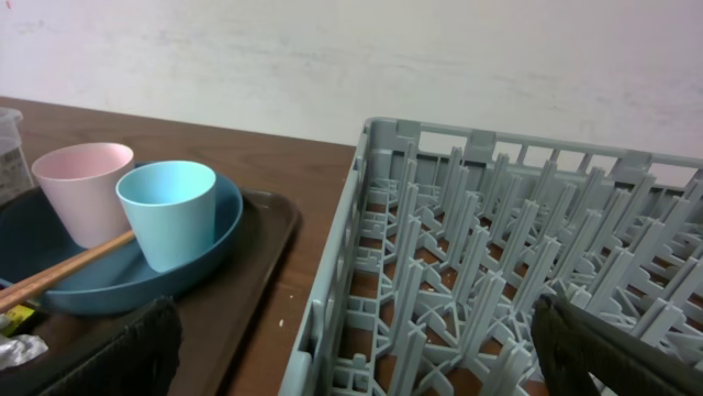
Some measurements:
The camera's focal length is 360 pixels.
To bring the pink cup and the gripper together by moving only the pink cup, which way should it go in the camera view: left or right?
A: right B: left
A
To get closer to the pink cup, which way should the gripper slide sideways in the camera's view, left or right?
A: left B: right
A
